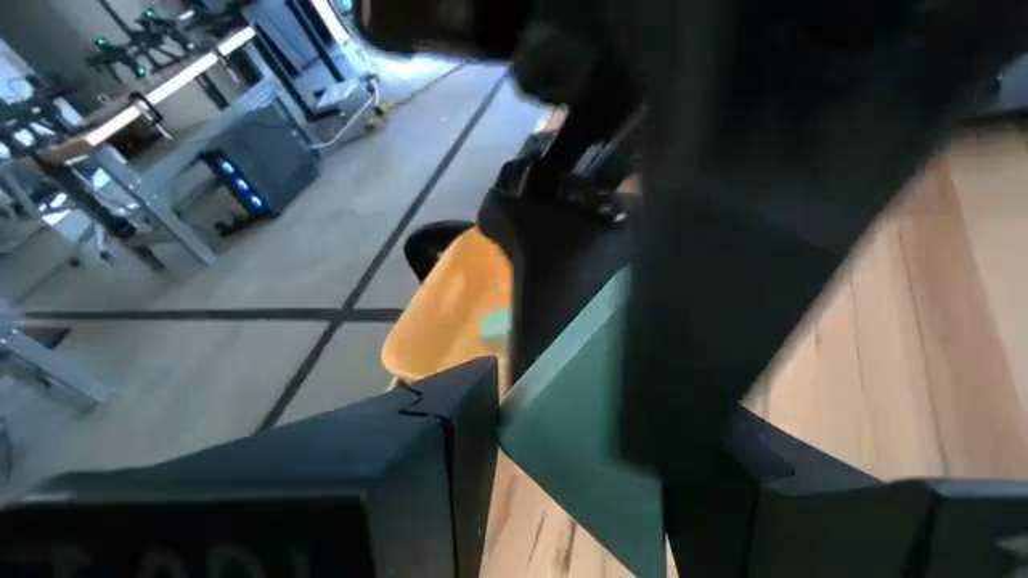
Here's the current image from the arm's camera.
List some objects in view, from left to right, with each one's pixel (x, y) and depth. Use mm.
1. wooden desk: [119, 113], 2564 mm
2. black computer tower: [262, 159], 3010 mm
3. yellow plastic bin: [439, 329], 420 mm
4. wooden desk: [914, 362], 287 mm

